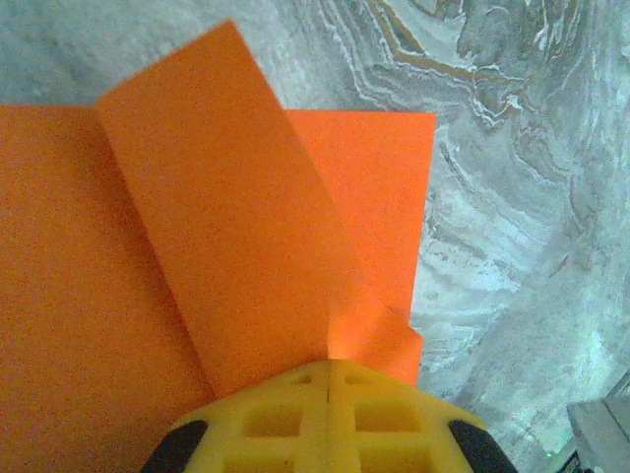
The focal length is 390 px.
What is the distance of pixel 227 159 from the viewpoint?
0.060 meters

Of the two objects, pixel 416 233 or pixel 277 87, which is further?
pixel 416 233

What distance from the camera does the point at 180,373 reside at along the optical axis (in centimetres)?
6.9

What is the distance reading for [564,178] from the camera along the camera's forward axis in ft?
0.552

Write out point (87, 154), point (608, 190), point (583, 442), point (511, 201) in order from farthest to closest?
point (608, 190)
point (511, 201)
point (583, 442)
point (87, 154)

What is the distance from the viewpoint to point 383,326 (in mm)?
97

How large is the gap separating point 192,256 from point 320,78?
1.53 inches

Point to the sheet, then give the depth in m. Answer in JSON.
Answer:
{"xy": [90, 296], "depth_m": 0.057}

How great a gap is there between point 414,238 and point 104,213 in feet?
0.234

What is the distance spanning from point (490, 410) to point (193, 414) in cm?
17.0

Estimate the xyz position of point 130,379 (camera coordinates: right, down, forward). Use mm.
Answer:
(-32, 24, 64)

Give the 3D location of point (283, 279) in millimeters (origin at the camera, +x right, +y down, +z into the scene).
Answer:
(-7, 8, 74)

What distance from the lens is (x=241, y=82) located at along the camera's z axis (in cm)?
5.7

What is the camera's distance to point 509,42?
10.8 cm

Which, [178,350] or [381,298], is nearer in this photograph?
[178,350]

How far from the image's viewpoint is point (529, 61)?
11.9 cm

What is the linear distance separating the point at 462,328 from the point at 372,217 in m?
0.075

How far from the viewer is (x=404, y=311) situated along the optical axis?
105 mm
